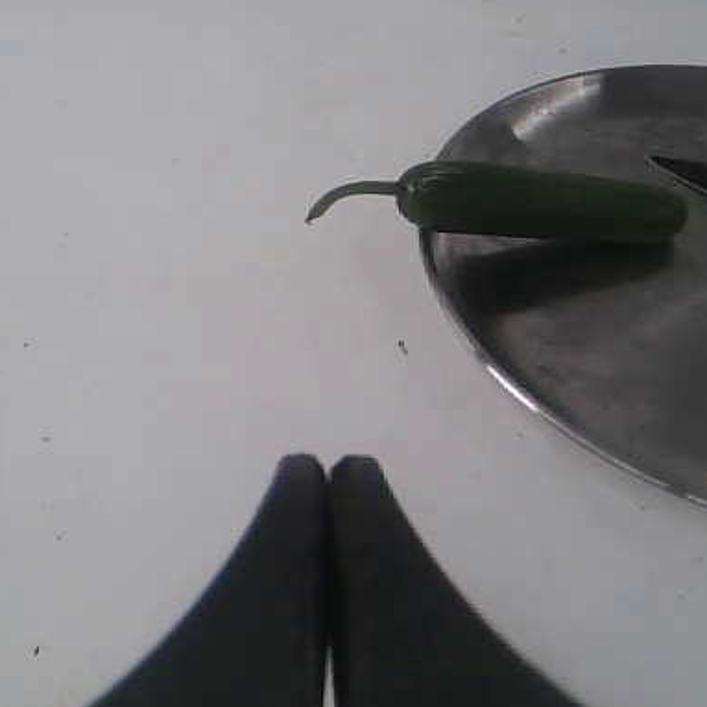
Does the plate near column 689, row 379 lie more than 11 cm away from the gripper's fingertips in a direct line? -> yes
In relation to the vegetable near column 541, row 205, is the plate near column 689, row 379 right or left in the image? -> right
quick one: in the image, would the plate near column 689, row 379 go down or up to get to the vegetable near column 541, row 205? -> up
